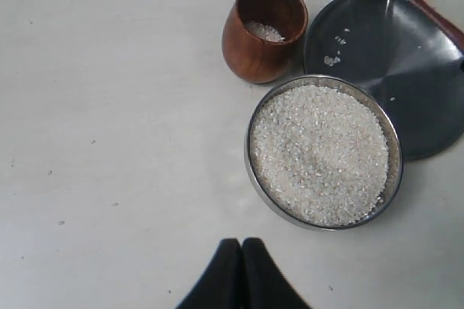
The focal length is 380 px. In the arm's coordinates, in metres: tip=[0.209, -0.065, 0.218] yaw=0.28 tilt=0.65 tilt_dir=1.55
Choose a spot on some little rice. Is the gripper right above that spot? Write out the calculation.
Little rice: pixel (264, 30)
Going straight down, the gripper lands at: (182, 266)
Gap right in the image ≈ 0.073 m
Gap up in the image ≈ 0.231 m
Image right, in the arm's axes = (cos(yaw), sin(yaw)) = (cos(0.28), sin(0.28)) = (0.961, 0.276)
Image up, in the arm's axes = (-sin(yaw), cos(yaw)) = (-0.276, 0.961)
Move = gap right * image right + gap up * image up = 0.073 * (0.961, 0.276) + 0.231 * (-0.276, 0.961) = (0.006, 0.242) m
Goal = tip + move = (0.209, -0.065) + (0.006, 0.242) = (0.215, 0.177) m
Length of the move = sqrt(0.006^2 + 0.242^2) = 0.242 m
Lined up (within 0.02 m)? 0.242 >= 0.02, so no
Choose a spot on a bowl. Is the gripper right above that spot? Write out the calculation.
Bowl: pixel (257, 184)
Going straight down, the gripper lands at: (182, 266)
Gap right in the image ≈ 0.051 m
Gap up in the image ≈ 0.062 m
Image right, in the arm's axes = (cos(yaw), sin(yaw)) = (cos(0.28), sin(0.28)) = (0.961, 0.276)
Image up, in the arm's axes = (-sin(yaw), cos(yaw)) = (-0.276, 0.961)
Move = gap right * image right + gap up * image up = 0.051 * (0.961, 0.276) + 0.062 * (-0.276, 0.961) = (0.032, 0.074) m
Goal = tip + move = (0.209, -0.065) + (0.032, 0.074) = (0.241, 0.009) m
Length of the move = sqrt(0.032^2 + 0.074^2) = 0.081 m
Lined up (within 0.02 m)? 0.081 >= 0.02, so no
